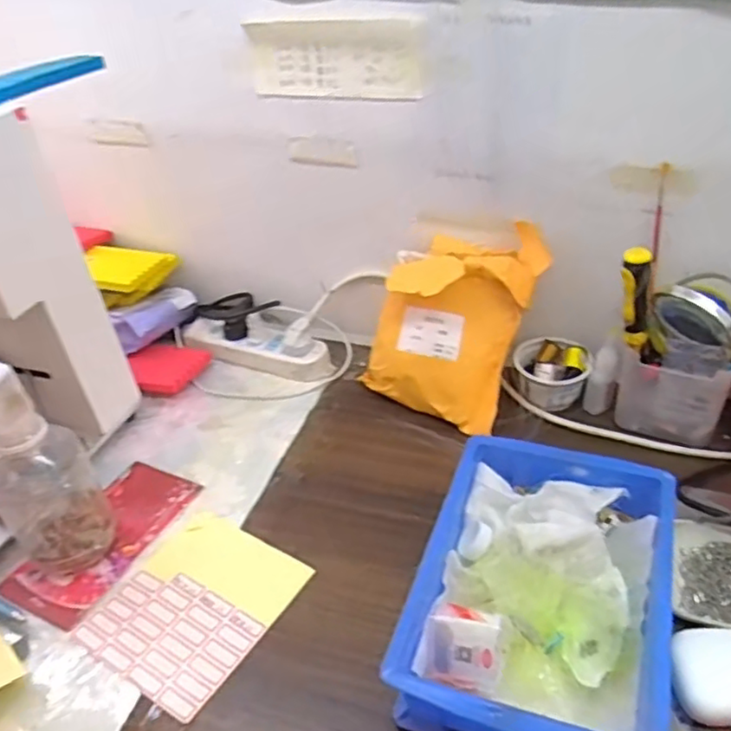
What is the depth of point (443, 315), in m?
0.658
